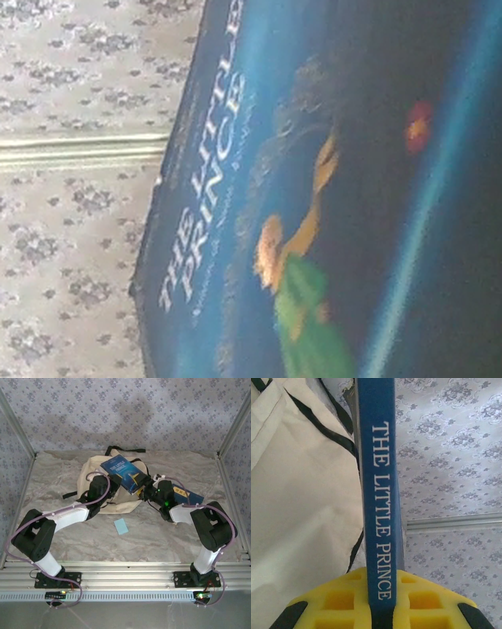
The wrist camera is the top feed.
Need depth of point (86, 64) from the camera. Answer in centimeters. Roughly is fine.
Looks like 66cm.
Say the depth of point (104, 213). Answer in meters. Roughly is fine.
The camera is 0.78m from point (104, 213).
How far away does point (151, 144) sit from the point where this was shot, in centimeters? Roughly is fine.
Around 80cm.
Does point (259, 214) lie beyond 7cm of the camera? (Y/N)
Y
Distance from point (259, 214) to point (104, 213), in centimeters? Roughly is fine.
I get 67cm.
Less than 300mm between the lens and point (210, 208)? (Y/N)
Y
